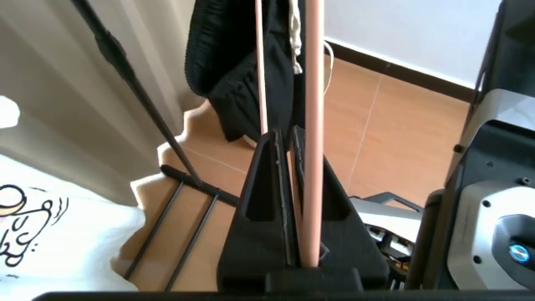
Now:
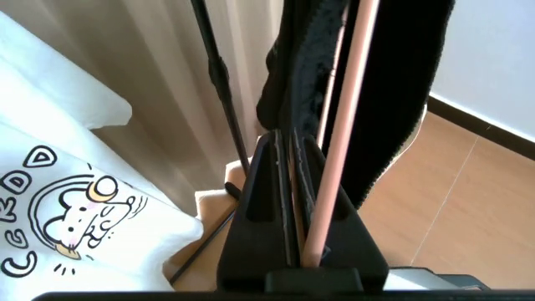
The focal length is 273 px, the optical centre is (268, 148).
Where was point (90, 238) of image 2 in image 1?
[7, 257]
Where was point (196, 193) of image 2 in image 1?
[132, 183]
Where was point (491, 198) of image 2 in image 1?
[397, 126]
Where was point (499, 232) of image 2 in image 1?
[406, 153]
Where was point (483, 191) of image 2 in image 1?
[391, 121]
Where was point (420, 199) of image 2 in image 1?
[343, 140]
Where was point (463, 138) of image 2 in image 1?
[370, 78]
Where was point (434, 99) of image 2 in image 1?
[341, 47]
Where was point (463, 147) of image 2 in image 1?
[371, 87]
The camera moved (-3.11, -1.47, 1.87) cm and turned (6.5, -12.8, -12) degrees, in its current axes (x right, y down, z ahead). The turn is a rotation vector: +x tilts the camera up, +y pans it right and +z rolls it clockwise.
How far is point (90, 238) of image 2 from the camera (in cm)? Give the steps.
Match in image 1: (7, 257)
Lens distortion: too large to triangulate
Depth by eye: about 47.2 cm
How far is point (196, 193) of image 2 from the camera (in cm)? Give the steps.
Match in image 1: (132, 183)
Lens distortion: small
Corrected for the turn = (132, 183) rotated by (-6.5, 12.8, 12) degrees = (193, 189)
Parallax in y = 189 - 193 = -4 px, too small to triangulate
Depth by eye: about 119.0 cm
